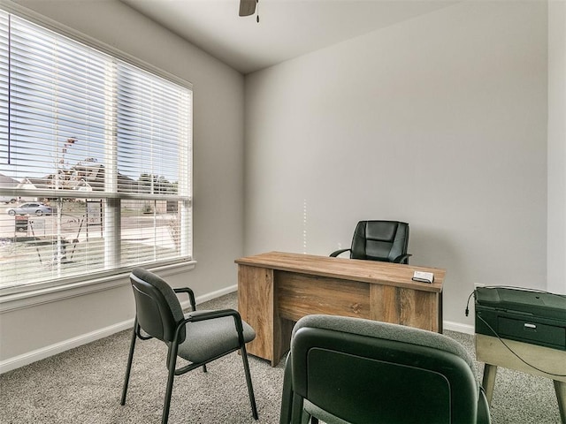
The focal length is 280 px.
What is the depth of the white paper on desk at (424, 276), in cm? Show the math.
Edge pixels: (412, 275), (434, 278)
Physical size: about 12.4 cm
Apparent size = sqrt((434 - 412)^2 + (278 - 275)^2) = 22 px
Distance from the camera = focal length * physical size / apparent size = 280 * 12.4 / 22 = 157.8 cm
